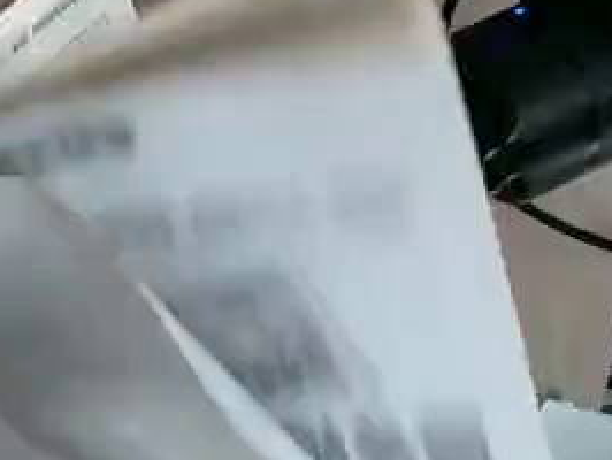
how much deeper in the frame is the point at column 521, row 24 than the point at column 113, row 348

19.3cm

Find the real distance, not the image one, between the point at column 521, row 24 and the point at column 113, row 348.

25.0cm

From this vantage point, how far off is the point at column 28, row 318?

17.0cm

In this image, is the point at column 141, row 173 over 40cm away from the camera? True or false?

false

